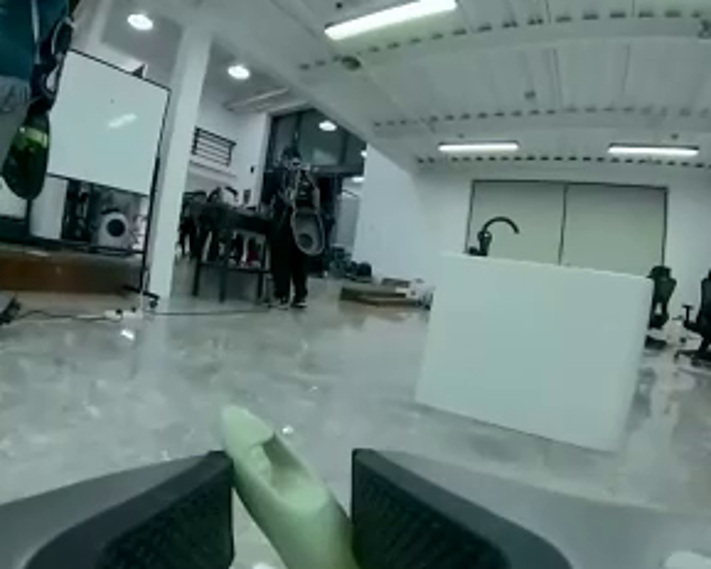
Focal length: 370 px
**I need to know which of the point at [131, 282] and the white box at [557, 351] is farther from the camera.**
the point at [131, 282]

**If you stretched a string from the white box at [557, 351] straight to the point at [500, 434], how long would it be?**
approx. 1.1 ft

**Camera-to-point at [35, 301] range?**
approx. 5.7 ft

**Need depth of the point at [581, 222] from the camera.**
approx. 17.3 ft

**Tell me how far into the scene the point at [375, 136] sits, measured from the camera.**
approx. 17.6 ft

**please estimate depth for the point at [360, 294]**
approx. 17.7 ft

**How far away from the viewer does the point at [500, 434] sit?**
approx. 3.8 ft

